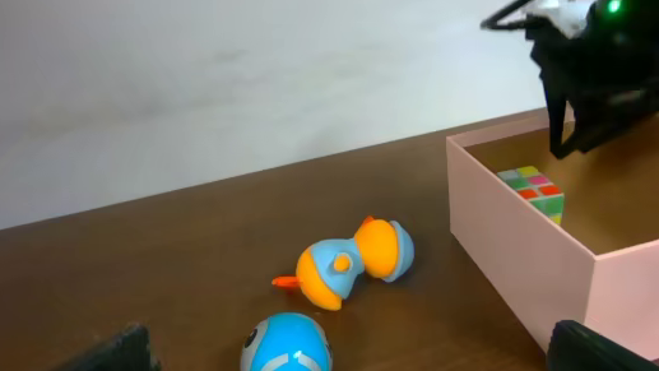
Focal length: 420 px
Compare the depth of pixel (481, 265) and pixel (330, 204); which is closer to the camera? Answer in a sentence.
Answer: In this photo, of pixel (481, 265) and pixel (330, 204), the one closer to the camera is pixel (481, 265).
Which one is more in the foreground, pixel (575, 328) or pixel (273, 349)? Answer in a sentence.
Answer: Of pixel (575, 328) and pixel (273, 349), nearest the camera position is pixel (575, 328).
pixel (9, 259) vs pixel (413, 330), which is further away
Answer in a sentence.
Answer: Checking pixel (9, 259) against pixel (413, 330), the farther from the camera turns out to be pixel (9, 259).
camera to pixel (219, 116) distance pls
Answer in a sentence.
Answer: The depth at pixel (219, 116) is 591 millimetres.
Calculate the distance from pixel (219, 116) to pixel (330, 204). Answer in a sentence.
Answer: In the real scene, pixel (219, 116) and pixel (330, 204) are separated by 213 millimetres, point to point.
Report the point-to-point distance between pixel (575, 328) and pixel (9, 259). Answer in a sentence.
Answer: A string stretched from pixel (575, 328) to pixel (9, 259) would measure 644 millimetres.
